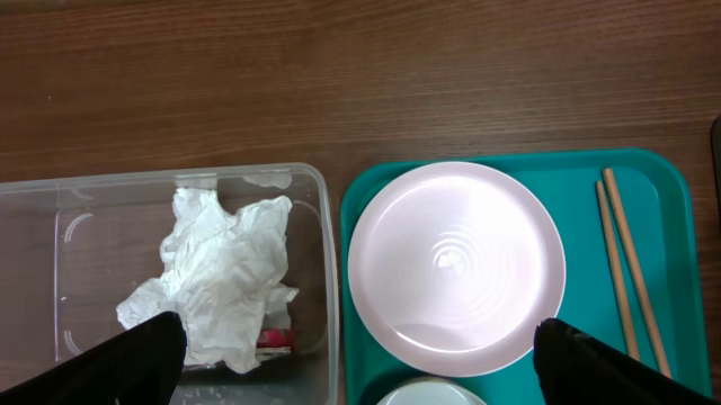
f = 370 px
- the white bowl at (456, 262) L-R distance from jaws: Right 8.8 cm.
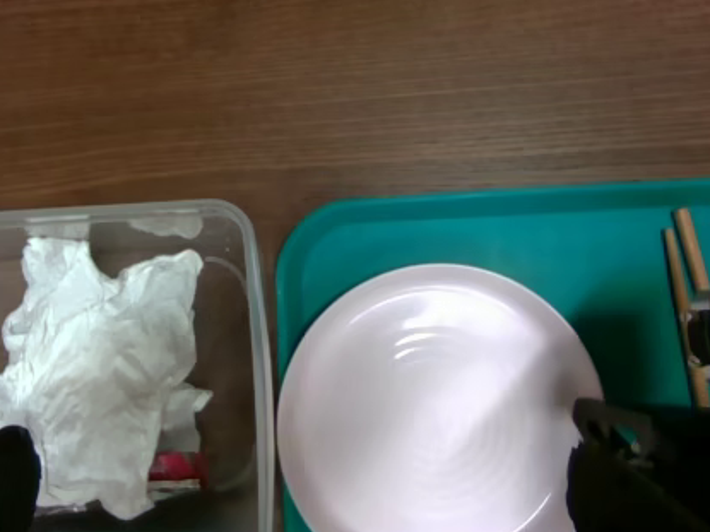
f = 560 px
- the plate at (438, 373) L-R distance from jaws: Right 8.1 cm.
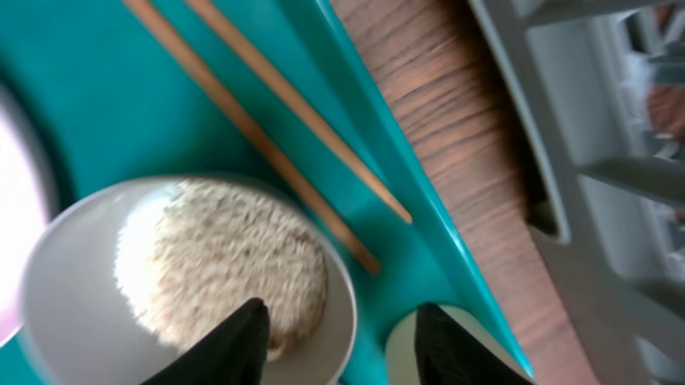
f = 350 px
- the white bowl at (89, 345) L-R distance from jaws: Left 10.4 cm.
